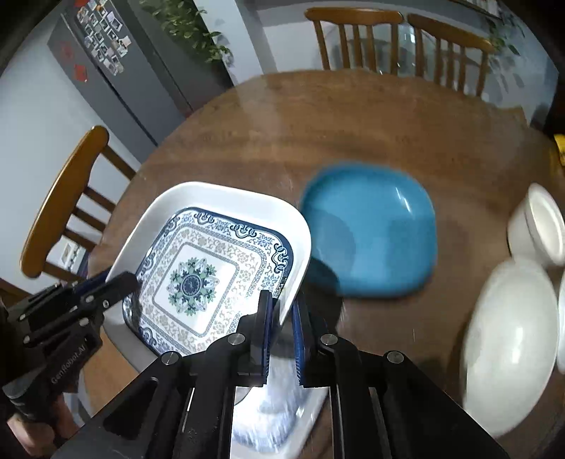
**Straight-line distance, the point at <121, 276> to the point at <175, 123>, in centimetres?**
116 centimetres.

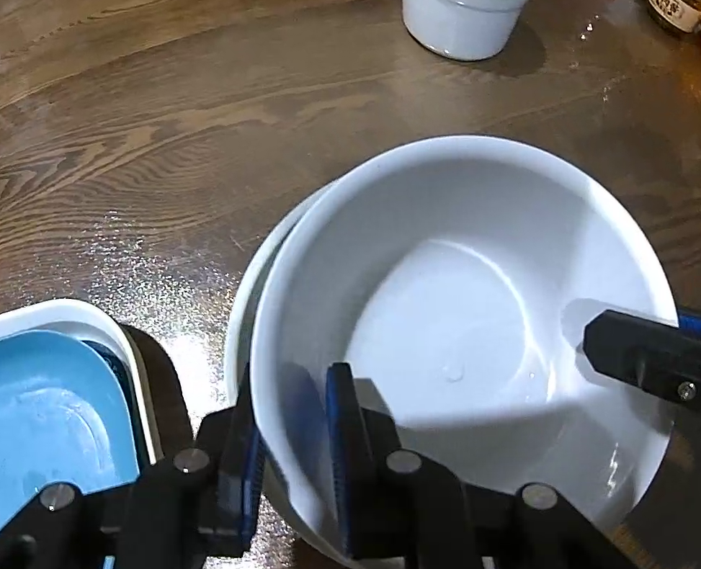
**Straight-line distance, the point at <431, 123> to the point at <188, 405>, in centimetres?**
19 centimetres.

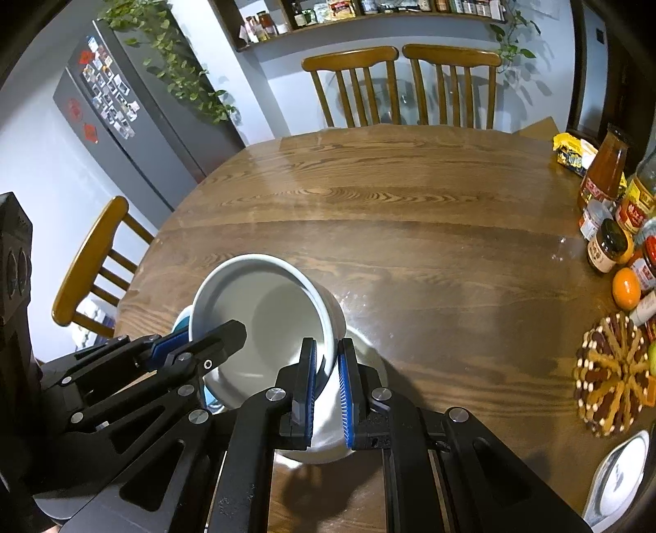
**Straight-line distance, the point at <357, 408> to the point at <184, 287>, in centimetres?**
44 centimetres.

